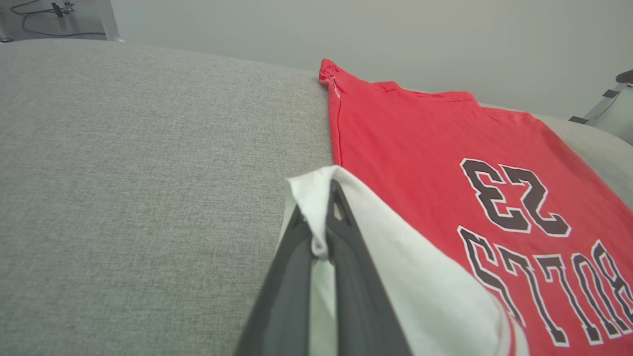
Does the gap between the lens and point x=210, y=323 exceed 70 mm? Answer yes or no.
Yes.
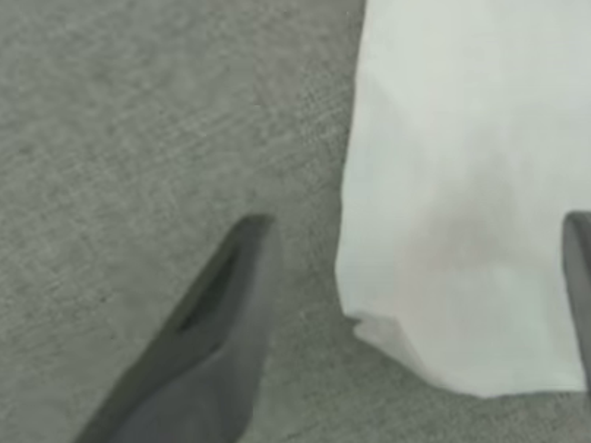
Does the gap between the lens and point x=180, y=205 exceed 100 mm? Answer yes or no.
Yes.
